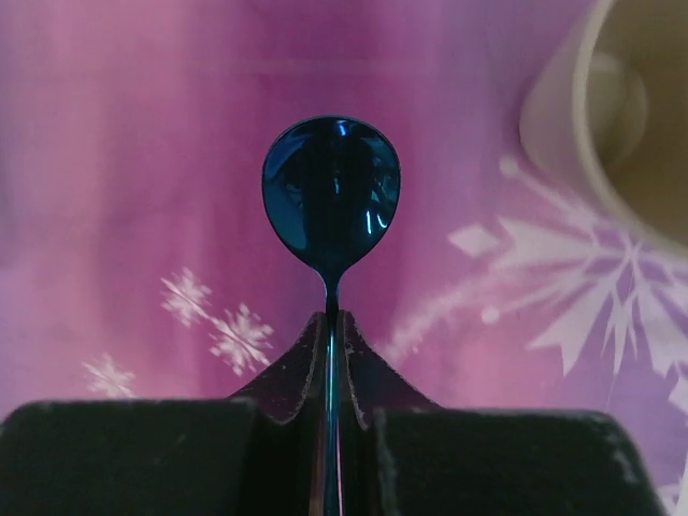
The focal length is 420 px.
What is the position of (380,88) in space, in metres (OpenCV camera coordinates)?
(0.019, -0.091, 0.221)

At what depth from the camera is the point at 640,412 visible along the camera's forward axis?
0.760ft

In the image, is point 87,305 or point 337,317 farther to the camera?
point 87,305

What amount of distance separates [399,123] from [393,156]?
10.7cm

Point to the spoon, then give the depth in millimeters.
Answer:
[331,195], 128 millimeters

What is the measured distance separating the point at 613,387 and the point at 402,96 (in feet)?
0.646

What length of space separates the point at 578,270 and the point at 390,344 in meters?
0.111

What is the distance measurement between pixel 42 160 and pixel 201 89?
4.90 inches

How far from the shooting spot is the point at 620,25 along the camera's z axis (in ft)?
0.563

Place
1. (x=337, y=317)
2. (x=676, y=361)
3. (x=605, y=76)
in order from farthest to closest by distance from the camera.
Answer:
1. (x=676, y=361)
2. (x=605, y=76)
3. (x=337, y=317)

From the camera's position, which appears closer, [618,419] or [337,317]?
[337,317]

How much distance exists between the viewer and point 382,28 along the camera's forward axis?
214mm

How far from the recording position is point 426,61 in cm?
21.4

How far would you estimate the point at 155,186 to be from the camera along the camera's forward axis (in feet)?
0.852

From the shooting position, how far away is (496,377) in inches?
9.60

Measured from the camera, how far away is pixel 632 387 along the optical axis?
22.9 centimetres

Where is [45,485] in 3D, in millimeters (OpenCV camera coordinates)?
(-21, 16, 30)

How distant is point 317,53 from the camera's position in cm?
22.4
